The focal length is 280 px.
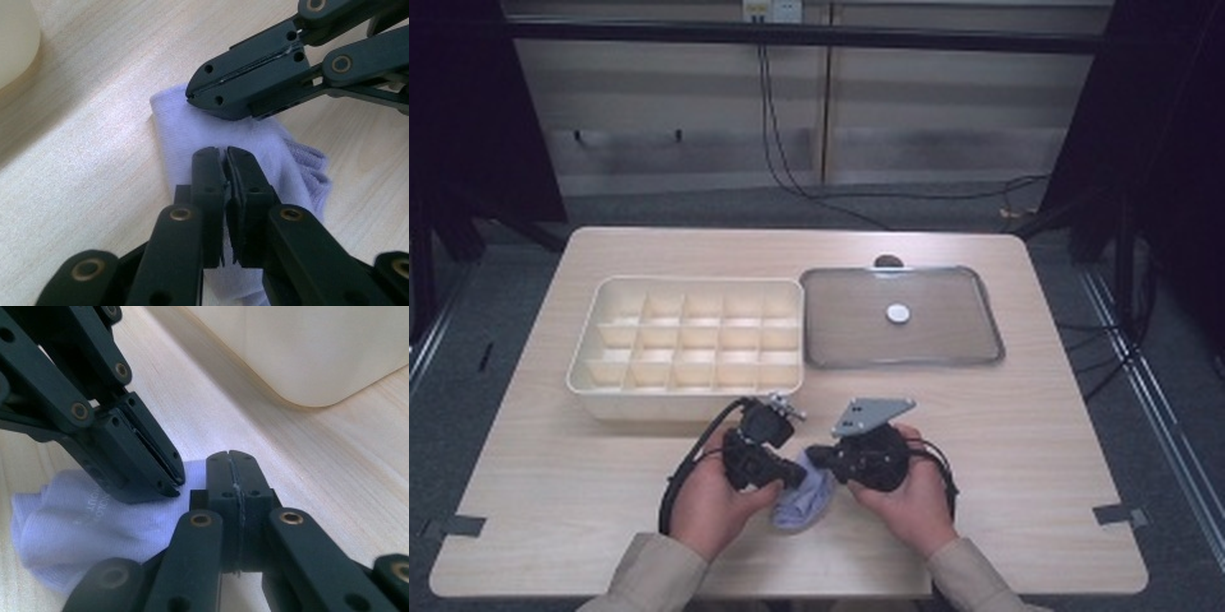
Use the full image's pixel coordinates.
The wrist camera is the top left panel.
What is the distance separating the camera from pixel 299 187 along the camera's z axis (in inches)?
3.85

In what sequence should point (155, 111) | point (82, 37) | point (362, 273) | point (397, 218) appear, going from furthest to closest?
point (397, 218), point (82, 37), point (155, 111), point (362, 273)

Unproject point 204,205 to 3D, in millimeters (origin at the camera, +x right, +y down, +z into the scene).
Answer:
(0, 13, 65)

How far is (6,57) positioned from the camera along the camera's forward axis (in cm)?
9.8

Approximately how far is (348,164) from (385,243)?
0.147ft

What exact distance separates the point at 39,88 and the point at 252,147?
9.2 cm

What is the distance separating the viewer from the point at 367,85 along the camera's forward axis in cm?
8.3

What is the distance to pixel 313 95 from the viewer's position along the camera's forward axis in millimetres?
88

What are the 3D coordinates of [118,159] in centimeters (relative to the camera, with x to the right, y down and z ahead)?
(-3.7, 0.3, 11.9)

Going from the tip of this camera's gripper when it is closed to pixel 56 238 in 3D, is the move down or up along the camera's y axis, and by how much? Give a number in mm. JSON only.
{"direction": "down", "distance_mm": 27}

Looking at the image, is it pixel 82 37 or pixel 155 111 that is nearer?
pixel 155 111

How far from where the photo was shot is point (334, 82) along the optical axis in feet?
0.263

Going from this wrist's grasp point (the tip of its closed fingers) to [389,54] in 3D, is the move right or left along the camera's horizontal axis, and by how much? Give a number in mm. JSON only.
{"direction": "right", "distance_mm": 43}

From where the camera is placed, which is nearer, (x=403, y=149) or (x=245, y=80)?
(x=245, y=80)

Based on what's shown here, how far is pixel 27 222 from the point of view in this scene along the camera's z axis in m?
0.105

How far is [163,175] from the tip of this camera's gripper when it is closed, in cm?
2.6

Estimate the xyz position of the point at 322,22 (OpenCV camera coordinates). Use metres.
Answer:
(0.035, -0.039, 0.083)

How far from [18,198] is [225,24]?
0.414 ft

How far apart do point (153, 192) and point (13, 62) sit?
0.246ft

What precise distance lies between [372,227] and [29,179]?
16.4 centimetres

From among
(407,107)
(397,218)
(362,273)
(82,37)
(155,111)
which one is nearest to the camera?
(362,273)

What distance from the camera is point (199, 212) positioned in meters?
0.064

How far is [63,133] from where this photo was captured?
115mm

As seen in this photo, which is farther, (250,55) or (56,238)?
(56,238)

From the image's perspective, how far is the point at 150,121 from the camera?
126 millimetres

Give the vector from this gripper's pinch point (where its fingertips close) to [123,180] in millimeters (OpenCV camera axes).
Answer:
(-40, 4, 4)

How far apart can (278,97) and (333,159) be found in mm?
74
